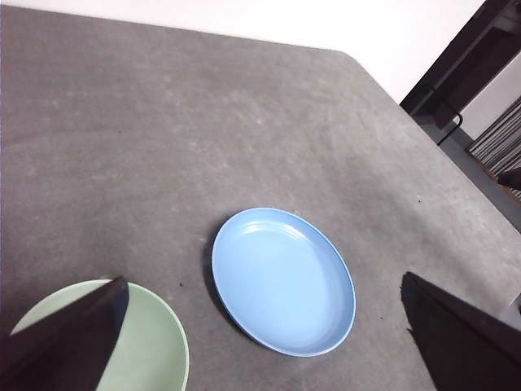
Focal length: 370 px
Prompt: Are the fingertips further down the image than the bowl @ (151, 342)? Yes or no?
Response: No.

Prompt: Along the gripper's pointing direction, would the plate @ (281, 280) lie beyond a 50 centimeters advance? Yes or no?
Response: no

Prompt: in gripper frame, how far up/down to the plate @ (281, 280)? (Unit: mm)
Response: Shift 198 millimeters down.

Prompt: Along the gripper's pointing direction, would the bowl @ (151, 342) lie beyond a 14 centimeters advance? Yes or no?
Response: yes

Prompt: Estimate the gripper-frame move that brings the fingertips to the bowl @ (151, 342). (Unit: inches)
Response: Move the gripper 4.4 inches to the left, 7.2 inches down and 7.0 inches forward.

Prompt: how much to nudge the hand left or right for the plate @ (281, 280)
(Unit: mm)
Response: Estimate: 18 millimeters to the right.

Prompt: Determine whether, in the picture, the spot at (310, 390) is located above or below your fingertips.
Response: The spot at (310, 390) appears below the fingertips in the picture.

